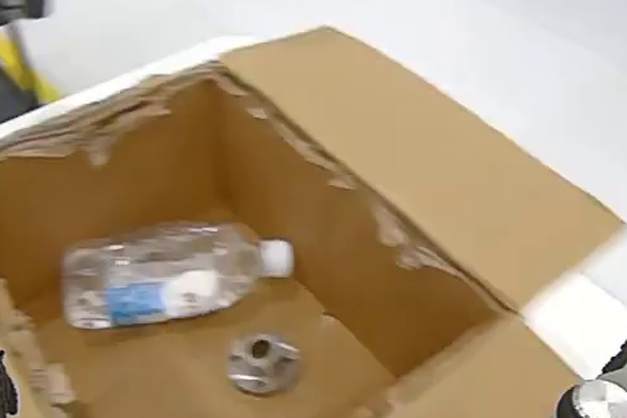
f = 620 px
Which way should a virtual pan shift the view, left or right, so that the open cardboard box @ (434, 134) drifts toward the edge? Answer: left
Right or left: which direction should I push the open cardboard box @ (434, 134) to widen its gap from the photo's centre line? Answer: right
